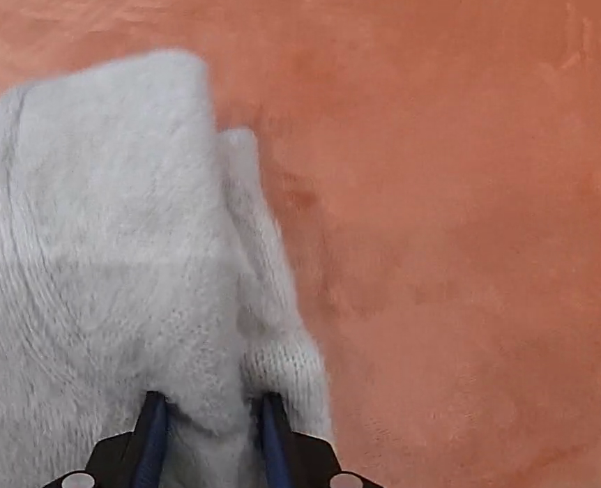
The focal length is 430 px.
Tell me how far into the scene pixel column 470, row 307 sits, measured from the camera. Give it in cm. About 16.1 centimeters.
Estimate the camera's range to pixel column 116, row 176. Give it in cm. About 11.7 centimeters.
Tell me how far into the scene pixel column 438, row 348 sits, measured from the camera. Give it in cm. About 15.3 centimeters.
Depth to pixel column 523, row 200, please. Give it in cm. About 18.5 centimeters.
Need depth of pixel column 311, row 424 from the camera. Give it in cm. About 10.9 centimeters.
